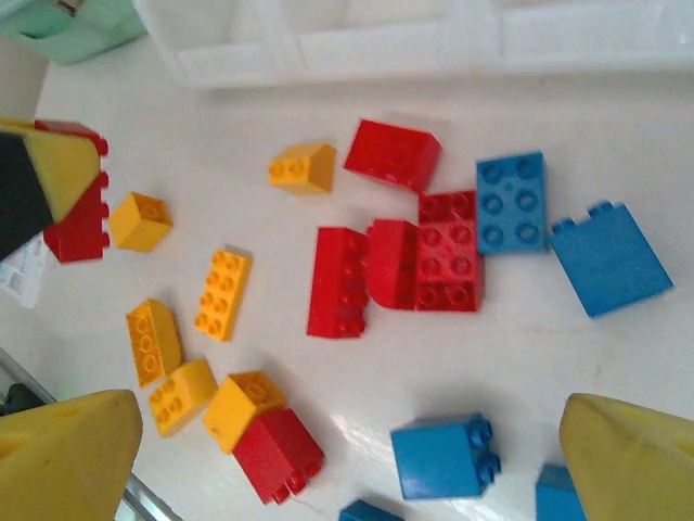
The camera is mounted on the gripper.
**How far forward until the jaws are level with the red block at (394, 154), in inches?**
6.8 in

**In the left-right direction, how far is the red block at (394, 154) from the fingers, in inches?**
1.0 in to the right

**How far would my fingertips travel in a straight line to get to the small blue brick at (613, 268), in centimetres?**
13.5 cm

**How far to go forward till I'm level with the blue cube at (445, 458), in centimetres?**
6.5 cm

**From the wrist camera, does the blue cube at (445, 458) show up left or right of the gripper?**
right

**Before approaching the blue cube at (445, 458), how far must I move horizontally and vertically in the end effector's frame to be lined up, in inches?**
1.7 in to the right, then 3.8 in down

